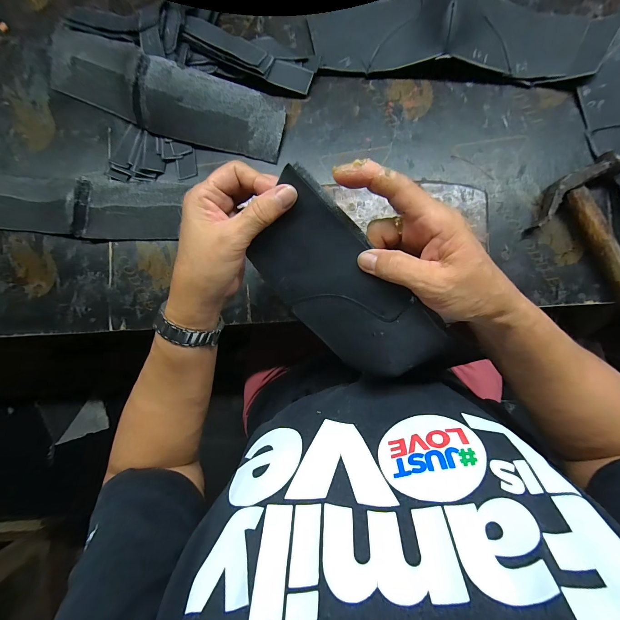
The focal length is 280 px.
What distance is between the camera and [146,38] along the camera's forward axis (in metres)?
0.314

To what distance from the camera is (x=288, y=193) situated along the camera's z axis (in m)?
0.207

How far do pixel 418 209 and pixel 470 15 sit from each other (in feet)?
1.061

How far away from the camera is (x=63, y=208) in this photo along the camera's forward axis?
35.1 cm

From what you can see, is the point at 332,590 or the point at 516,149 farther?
the point at 516,149

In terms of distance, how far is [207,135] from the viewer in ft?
1.165

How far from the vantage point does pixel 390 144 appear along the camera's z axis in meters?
0.356

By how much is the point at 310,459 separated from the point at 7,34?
2.127 feet

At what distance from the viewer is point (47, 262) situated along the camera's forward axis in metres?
0.373

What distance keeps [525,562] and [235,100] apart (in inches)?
18.62

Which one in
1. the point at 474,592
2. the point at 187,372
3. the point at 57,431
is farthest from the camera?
the point at 57,431

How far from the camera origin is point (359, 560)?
0.508 feet

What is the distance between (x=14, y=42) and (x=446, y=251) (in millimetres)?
610

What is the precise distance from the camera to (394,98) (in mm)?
360

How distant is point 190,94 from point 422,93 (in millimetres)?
286

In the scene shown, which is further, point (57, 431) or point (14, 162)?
point (57, 431)

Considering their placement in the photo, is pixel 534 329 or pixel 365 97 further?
pixel 365 97

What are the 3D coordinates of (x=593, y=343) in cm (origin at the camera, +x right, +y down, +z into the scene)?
(53.3, 6.3, 52.9)

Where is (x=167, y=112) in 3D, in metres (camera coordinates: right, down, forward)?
(-0.171, -0.238, 0.340)

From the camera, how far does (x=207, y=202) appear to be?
0.214 m

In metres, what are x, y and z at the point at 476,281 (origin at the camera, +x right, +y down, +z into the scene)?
(0.111, -0.019, 0.188)

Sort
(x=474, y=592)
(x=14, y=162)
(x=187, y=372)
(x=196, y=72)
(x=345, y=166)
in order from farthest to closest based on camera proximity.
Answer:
(x=14, y=162), (x=196, y=72), (x=187, y=372), (x=345, y=166), (x=474, y=592)
